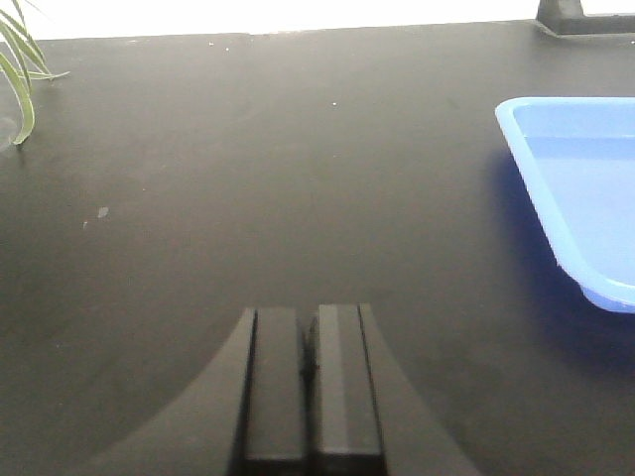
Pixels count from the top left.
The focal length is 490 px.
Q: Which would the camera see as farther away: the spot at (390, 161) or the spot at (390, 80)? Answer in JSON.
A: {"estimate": "spot at (390, 80)"}
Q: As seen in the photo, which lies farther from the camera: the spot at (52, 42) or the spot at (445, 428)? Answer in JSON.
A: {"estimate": "spot at (52, 42)"}
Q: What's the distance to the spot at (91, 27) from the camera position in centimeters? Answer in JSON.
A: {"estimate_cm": 77.6}
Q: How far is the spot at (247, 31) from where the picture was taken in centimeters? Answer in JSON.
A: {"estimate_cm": 77.1}
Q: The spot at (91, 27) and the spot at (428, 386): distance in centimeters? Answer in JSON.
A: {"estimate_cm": 76.4}
